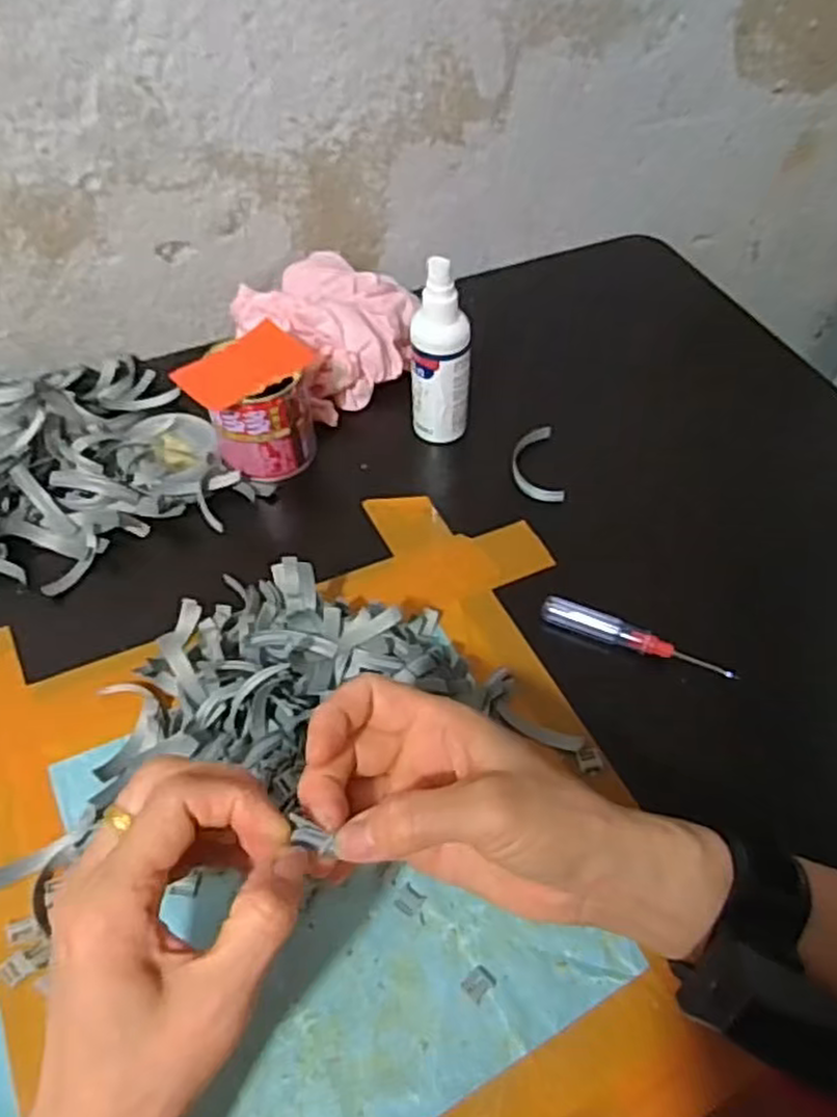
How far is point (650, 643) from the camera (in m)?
0.455
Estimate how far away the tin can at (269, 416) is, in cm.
49.9
